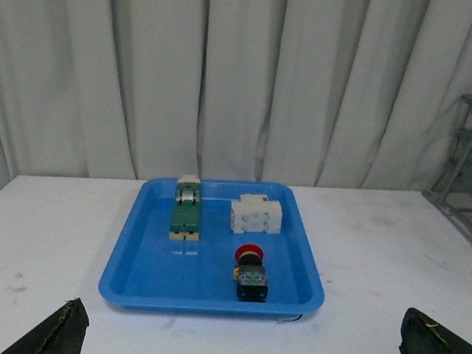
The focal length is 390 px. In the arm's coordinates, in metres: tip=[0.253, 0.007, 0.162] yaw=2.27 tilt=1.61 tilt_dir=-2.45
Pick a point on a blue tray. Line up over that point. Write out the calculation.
Blue tray: at (155, 271)
Where the gripper would land: below the picture
Gap right in the picture ≈ -0.064 m
Gap up in the picture ≈ 0.357 m
Picture right, in the arm's axes = (cos(yaw), sin(yaw)) = (cos(2.27), sin(2.27)) = (-0.644, 0.765)
Picture up, in the arm's axes = (-sin(yaw), cos(yaw)) = (-0.765, -0.644)
Move = gap right * picture right + gap up * picture up = -0.064 * (-0.644, 0.765) + 0.357 * (-0.765, -0.644) = (-0.232, -0.279) m
New position = tip + move = (0.253, 0.007) + (-0.232, -0.279) = (0.021, -0.272) m
Length of the move = sqrt((-0.232)^2 + (-0.279)^2) = 0.363 m
Lined up to begin with (within 0.02 m)? 0.363 >= 0.02, so no
